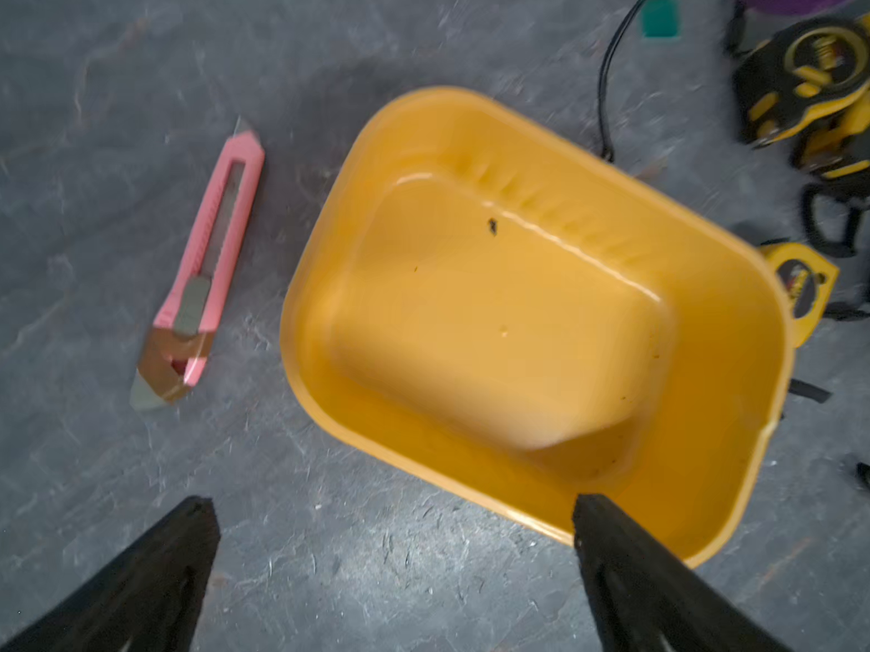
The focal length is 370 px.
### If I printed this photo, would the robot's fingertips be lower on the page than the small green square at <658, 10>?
yes

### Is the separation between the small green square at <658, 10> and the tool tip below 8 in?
no

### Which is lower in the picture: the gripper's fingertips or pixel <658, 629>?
pixel <658, 629>

